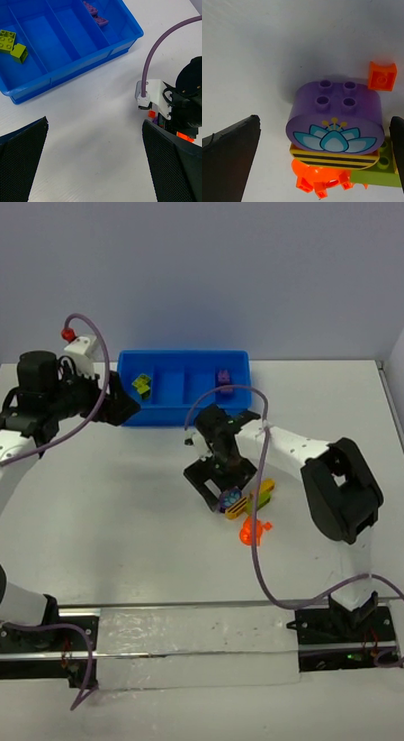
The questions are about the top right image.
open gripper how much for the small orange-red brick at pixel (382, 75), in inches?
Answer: 0.6 inches.
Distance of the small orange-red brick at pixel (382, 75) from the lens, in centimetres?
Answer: 14.1 centimetres.
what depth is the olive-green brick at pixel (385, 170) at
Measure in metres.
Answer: 0.170 metres.
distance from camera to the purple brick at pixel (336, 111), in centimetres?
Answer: 13.6 centimetres.
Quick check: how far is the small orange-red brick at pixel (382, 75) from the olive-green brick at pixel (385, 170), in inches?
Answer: 3.0 inches.
